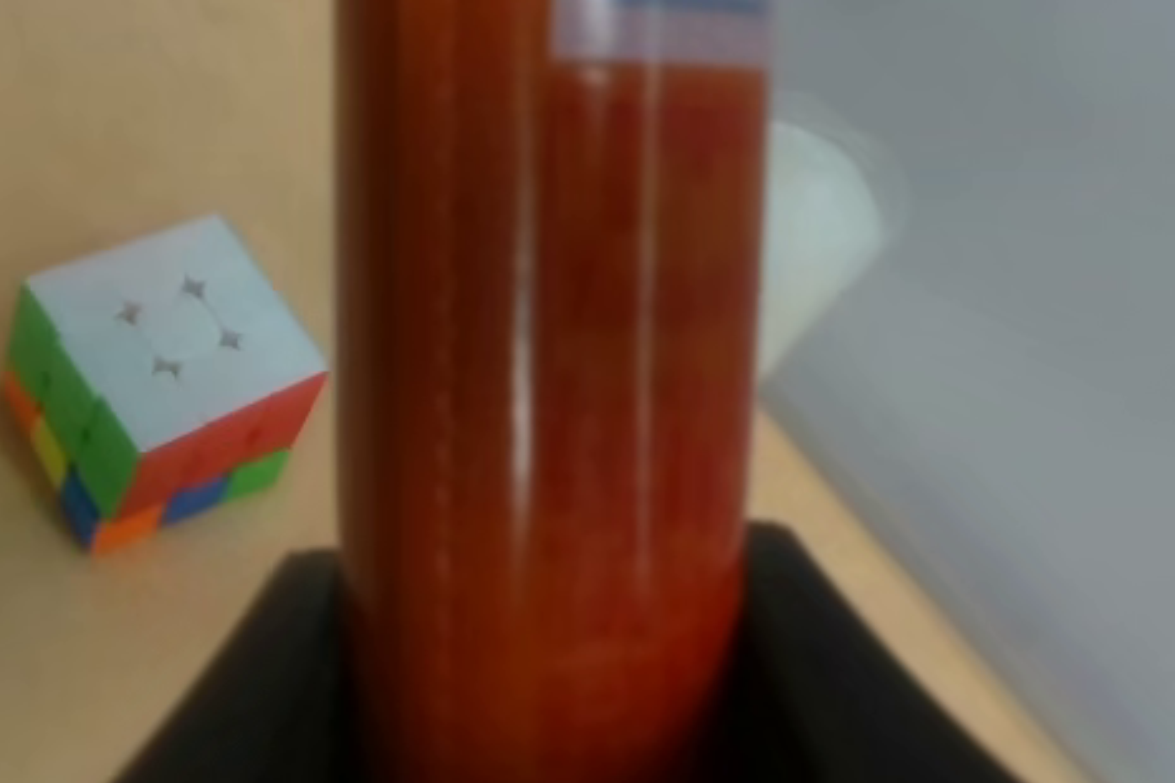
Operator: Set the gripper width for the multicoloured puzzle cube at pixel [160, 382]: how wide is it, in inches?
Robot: Close to 3.0in.
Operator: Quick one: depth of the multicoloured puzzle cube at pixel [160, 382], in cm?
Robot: 37.7cm or so.
